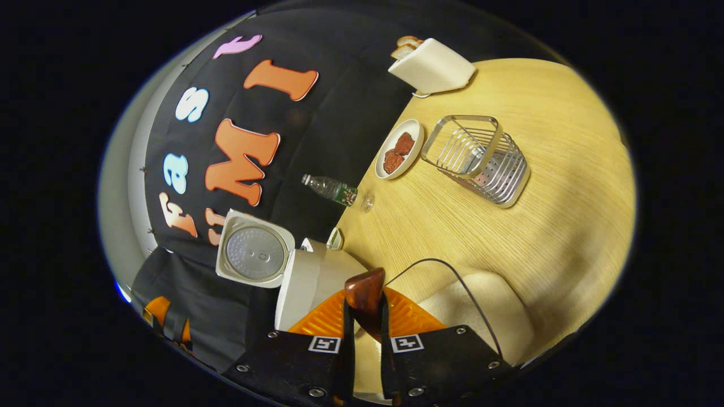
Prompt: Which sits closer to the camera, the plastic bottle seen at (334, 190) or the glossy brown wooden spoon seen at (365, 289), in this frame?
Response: the glossy brown wooden spoon

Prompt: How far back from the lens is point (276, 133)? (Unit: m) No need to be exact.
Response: Roughly 0.56 metres.

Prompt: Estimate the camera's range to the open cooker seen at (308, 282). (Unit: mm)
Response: I'd say 242 millimetres.

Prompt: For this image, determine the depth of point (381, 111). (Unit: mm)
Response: I'd estimate 592 millimetres.

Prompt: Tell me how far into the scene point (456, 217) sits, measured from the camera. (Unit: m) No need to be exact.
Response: I'd estimate 0.25 metres.

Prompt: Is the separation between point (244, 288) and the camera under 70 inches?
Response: Yes.

